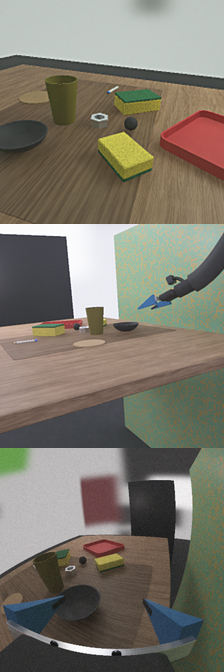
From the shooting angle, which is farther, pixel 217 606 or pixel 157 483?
pixel 157 483

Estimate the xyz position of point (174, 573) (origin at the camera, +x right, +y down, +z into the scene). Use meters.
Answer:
(1.169, 0.250, 1.733)

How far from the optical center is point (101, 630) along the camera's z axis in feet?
0.534

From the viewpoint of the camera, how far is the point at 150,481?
1.176 m

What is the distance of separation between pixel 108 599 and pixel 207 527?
497mm

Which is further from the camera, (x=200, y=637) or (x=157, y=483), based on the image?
(x=157, y=483)

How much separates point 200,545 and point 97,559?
520mm

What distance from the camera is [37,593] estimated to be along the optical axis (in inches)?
10.54

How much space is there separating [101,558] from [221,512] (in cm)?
47.3

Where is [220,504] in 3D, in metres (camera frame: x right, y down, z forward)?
(0.363, -0.189, 0.181)

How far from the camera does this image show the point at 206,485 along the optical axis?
9.35 inches

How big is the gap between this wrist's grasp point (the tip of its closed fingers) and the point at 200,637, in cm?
40.9

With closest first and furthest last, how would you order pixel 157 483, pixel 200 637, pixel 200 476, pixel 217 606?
pixel 217 606 → pixel 200 637 → pixel 200 476 → pixel 157 483

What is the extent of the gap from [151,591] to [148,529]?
149.0 centimetres

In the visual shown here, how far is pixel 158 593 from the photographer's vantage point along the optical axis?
234 millimetres

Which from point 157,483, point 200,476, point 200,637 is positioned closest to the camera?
point 200,637

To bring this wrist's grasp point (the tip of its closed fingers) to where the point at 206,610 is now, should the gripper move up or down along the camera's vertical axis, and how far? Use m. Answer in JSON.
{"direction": "down", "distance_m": 0.135}

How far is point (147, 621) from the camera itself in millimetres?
170

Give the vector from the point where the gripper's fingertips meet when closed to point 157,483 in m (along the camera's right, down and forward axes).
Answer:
(0.667, -1.175, 1.021)

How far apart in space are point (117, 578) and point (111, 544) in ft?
1.141

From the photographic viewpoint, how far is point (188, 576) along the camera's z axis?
0.581 metres

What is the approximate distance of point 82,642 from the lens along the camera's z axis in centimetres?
13.9

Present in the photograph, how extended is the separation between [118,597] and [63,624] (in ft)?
0.459

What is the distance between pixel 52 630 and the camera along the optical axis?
0.515 feet

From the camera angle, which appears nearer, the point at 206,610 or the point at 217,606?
the point at 217,606

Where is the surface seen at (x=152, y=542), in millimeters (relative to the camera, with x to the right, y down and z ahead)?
(252, -111, 615)
